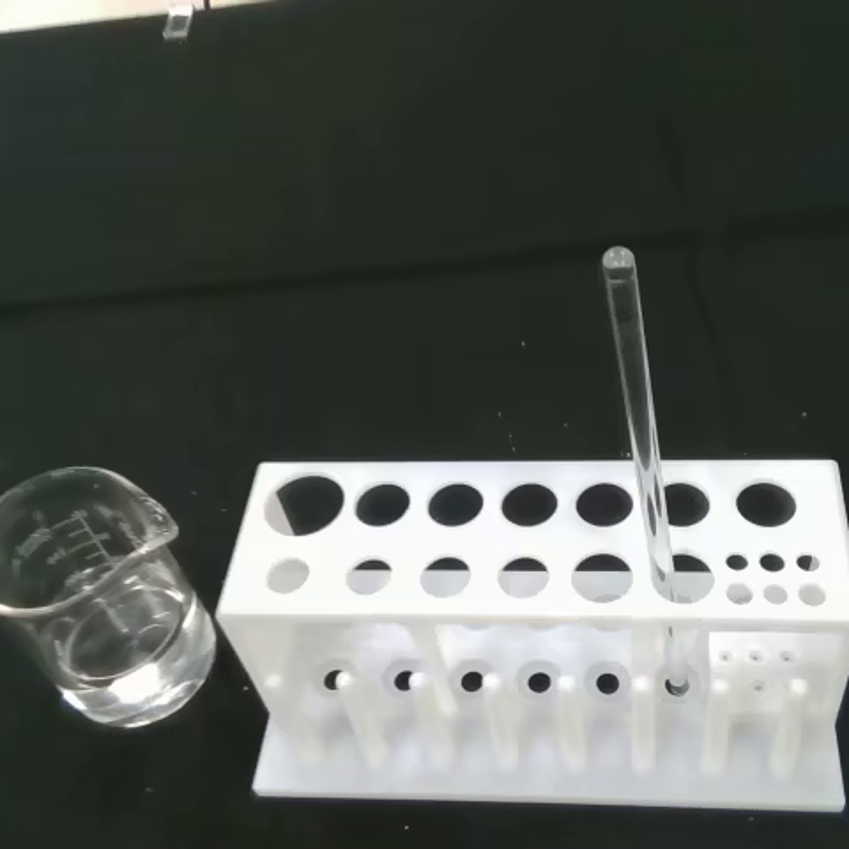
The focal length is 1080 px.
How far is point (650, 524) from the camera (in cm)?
34.0
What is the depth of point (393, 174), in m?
0.70
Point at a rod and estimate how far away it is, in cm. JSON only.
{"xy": [642, 458], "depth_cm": 31.3}
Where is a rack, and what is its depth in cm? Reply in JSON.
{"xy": [538, 600], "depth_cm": 37.7}
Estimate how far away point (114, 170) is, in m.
0.72
